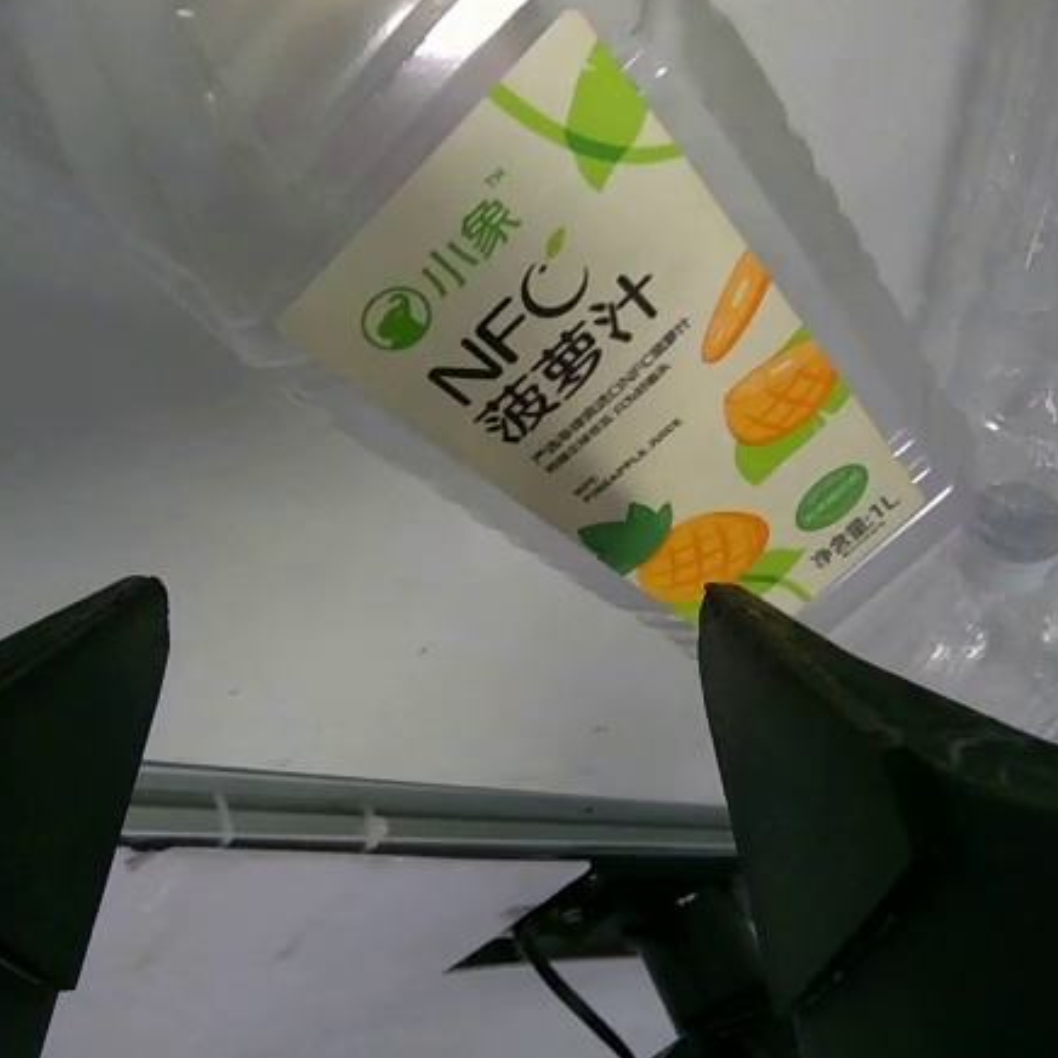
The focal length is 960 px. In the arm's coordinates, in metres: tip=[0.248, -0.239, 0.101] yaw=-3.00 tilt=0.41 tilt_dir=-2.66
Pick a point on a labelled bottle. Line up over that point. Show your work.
Labelled bottle: pixel (462, 163)
Where the gripper would land: (289, 320)
Error right in the picture ≈ 0.009 m
Error up in the picture ≈ 0.067 m
Picture right, in the arm's axes = (cos(yaw), sin(yaw)) = (cos(-3.00), sin(-3.00)) = (-0.990, -0.141)
Picture up, in the arm's axes = (-sin(yaw), cos(yaw)) = (0.141, -0.990)
Move = error right × picture right + error up × picture up = 0.009 × (-0.990, -0.141) + 0.067 × (0.141, -0.990) = (0.001, -0.068) m
Goal = tip + move = (0.248, -0.239) + (0.001, -0.068) = (0.249, -0.307) m
Distance to move = √(0.001² + (-0.068)²) = 0.068 m
Lined up already (within 0.02 m)? 0.068 ≥ 0.02, so no
